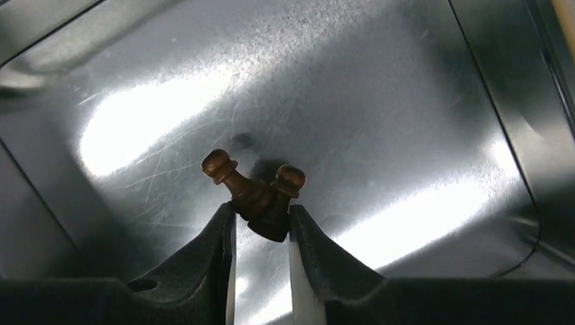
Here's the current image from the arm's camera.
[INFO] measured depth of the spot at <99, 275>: 165 mm
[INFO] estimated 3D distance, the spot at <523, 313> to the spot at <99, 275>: 172 mm
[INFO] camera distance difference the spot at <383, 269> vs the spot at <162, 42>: 25 mm
